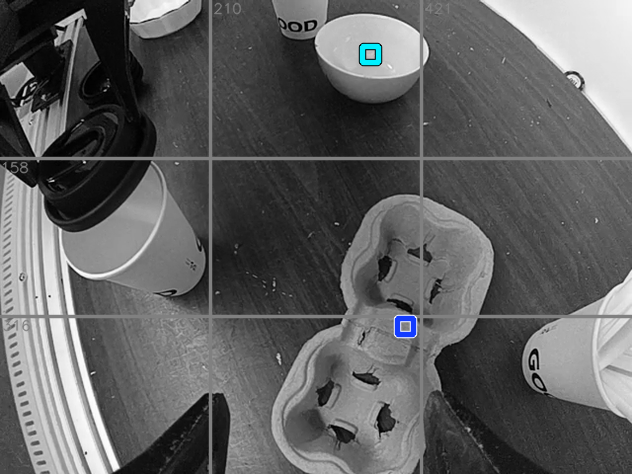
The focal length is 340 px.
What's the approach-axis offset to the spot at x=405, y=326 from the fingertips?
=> roughly 0.111 meters
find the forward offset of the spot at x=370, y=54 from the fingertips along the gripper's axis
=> roughly 0.339 meters
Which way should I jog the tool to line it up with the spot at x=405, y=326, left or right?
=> right
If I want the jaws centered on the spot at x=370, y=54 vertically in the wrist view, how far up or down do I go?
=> 0.138 meters up
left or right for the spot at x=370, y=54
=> right
